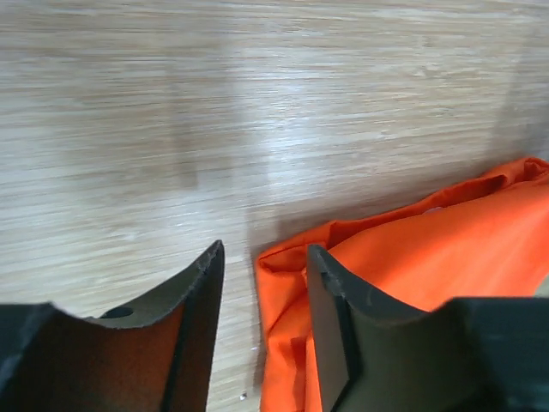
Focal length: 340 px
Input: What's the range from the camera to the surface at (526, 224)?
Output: Around 22.0 centimetres
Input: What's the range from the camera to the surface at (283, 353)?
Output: Around 22.5 centimetres
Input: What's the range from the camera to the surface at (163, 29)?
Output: Around 14.0 centimetres
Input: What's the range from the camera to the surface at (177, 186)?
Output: Around 17.2 centimetres
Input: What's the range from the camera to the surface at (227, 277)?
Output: Around 21.0 centimetres
